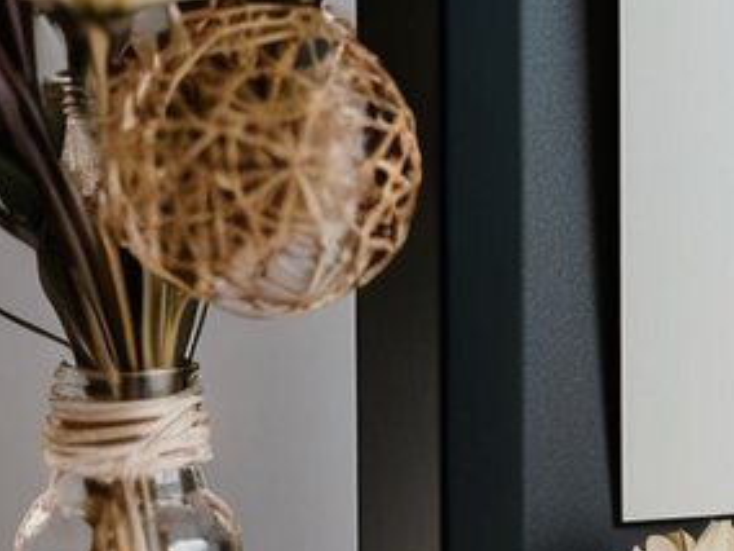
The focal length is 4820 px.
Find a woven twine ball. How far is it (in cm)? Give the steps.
Pixel: (262, 159)
Edge pixels: (120, 81), (401, 234)
Span in the image = √((401 - 120)² + (234 - 81)²) = 320 px
Real span ≈ 4.6 cm
Distance from the camera = focal length · real span / span in the image = 4820 · 4.6 / 320 = 69.3 cm
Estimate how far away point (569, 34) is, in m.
0.740
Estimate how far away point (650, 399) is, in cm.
74.4
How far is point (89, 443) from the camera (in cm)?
71.8
